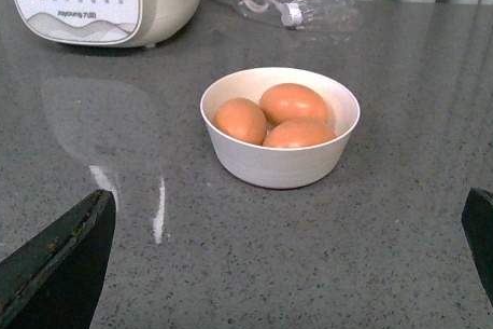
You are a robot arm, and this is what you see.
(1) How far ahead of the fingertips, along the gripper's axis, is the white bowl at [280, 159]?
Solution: The white bowl at [280, 159]: 5.9 in.
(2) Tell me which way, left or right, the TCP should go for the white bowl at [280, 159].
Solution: From what I can see, right.
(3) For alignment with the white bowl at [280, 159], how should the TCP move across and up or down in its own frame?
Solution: Go 0.5 in right and 4.0 in down.
